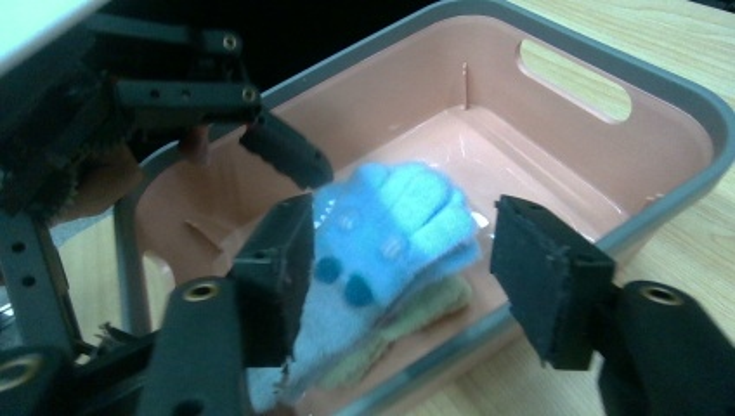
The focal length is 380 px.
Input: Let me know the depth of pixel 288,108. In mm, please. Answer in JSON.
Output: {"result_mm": 248}
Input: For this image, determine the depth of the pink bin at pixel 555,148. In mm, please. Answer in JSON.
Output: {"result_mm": 249}
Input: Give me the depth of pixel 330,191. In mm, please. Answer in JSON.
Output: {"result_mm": 200}
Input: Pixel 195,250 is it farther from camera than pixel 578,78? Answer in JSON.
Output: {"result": false}
